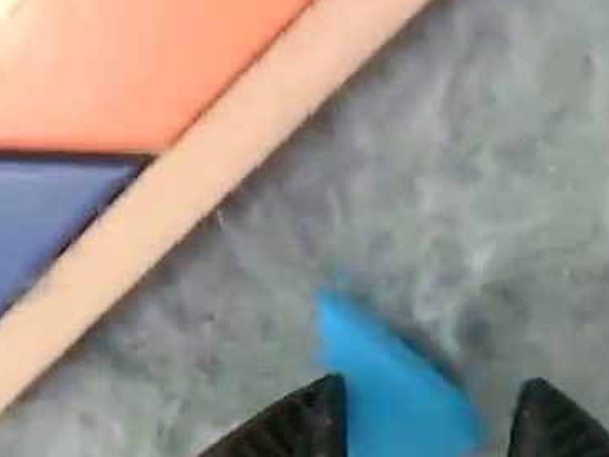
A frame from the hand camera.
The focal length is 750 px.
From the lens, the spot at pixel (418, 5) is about 3.8 inches away.
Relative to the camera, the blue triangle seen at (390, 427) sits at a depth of 4.6 inches.
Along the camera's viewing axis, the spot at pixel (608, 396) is 4.8 inches out.
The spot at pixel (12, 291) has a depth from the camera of 4.6 inches.
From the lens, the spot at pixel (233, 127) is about 4.1 inches away.
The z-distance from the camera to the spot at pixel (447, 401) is 4.6 inches.
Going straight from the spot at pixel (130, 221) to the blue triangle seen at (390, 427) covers 2.0 inches.
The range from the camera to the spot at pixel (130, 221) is 4.4 inches.
